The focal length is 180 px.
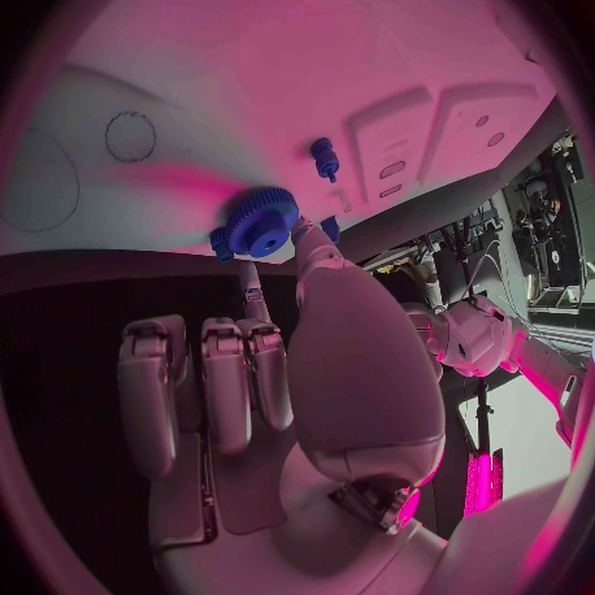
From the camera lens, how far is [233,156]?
7.9cm

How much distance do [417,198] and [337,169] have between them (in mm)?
196

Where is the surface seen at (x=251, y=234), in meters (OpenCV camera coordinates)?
(-0.033, -0.036, 0.120)

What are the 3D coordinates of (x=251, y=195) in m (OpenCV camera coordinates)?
(-0.032, -0.057, 0.112)

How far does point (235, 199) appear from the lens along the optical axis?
0.369 ft

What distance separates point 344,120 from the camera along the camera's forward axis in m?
0.076

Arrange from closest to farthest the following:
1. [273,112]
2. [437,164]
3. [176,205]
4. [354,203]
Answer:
[273,112] → [176,205] → [437,164] → [354,203]

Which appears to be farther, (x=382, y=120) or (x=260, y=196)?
(x=260, y=196)

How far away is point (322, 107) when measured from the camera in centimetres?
6.6

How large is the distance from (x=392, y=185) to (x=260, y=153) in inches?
5.01

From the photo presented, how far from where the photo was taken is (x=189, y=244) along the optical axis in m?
0.137

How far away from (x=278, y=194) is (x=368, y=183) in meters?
0.078

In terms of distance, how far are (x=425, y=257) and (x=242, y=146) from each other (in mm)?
1491

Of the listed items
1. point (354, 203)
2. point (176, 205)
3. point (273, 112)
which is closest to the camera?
point (273, 112)

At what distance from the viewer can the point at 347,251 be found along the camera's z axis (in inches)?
15.81

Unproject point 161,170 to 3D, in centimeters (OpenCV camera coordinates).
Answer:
(-6.8, -5.1, 6.3)

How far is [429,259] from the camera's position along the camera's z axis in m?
1.120

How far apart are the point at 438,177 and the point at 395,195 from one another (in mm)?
57

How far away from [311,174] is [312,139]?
3.0cm

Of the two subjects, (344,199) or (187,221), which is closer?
(187,221)

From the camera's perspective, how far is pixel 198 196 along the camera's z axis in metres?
0.094

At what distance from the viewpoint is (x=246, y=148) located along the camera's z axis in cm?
7.7

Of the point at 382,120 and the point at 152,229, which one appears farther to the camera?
the point at 152,229
